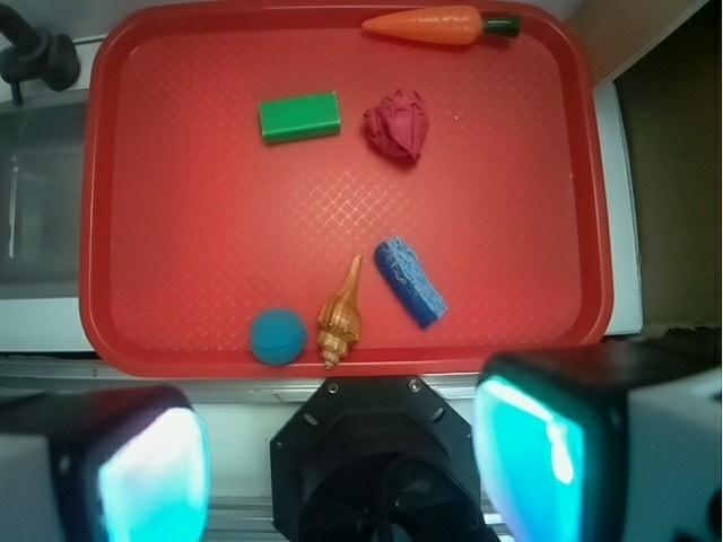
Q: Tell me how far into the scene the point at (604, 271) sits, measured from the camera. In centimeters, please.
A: Approximately 28.2 centimeters.
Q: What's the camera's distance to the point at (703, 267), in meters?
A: Around 0.244 meters.
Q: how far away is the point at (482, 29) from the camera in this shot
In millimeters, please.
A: Approximately 294 millimeters.
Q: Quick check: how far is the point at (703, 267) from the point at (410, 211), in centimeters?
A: I get 21.7 centimeters.
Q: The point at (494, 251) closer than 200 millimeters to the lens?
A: Nope
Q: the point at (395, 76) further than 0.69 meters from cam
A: Nope
